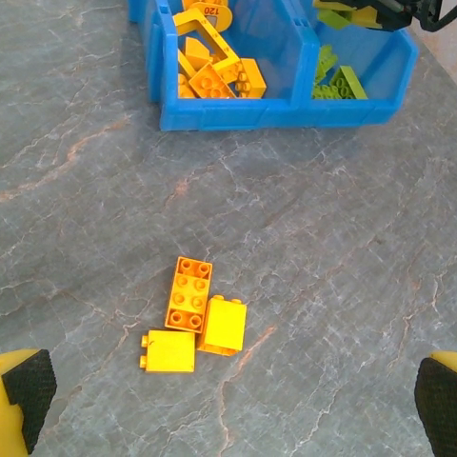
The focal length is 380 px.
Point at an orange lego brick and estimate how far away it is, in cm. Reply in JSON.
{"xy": [188, 304], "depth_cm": 31.9}
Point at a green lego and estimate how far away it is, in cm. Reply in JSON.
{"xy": [346, 81], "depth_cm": 50.7}
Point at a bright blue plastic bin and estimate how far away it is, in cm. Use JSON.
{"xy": [285, 47], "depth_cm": 40.7}
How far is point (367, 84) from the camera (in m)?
0.510
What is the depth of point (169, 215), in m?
0.373
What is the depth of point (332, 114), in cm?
44.6
